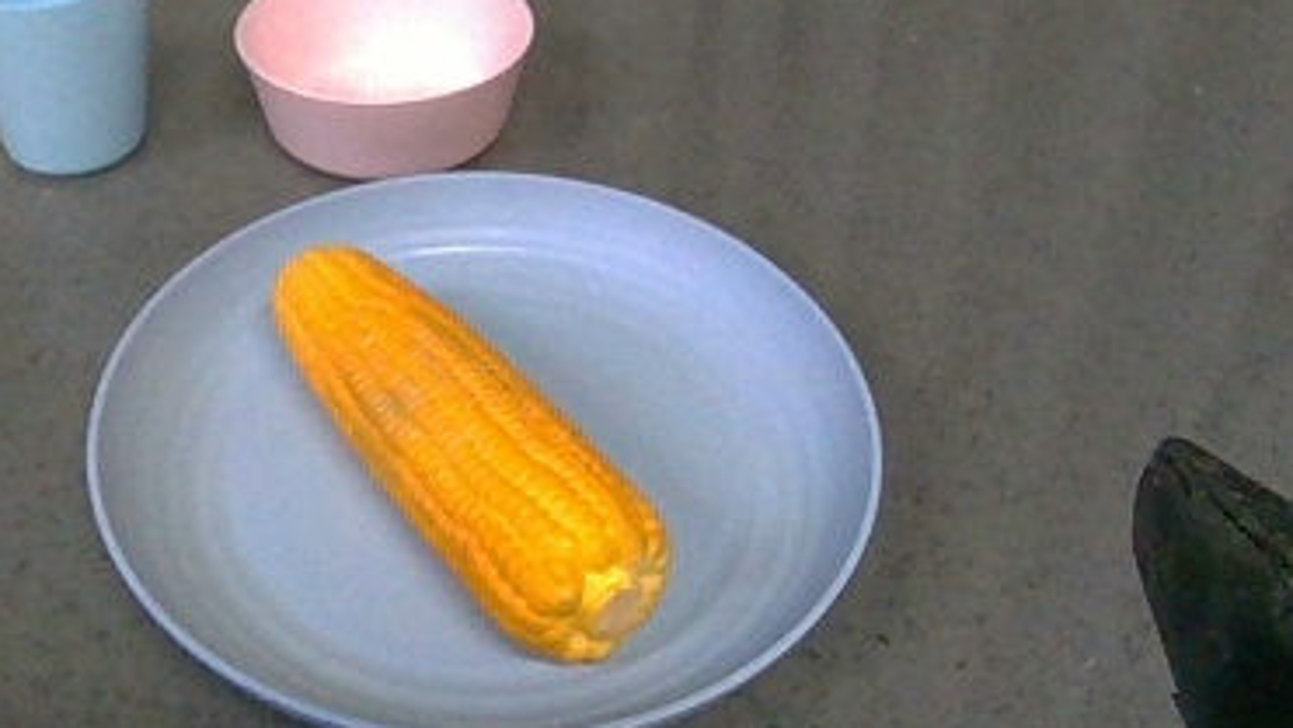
Question: At what distance from the camera does the corn appear (cm)?
Answer: ~36.5 centimeters.

Question: I'm about to grab the corn. How wide is it (cm)?
Answer: ~4.8 centimeters.

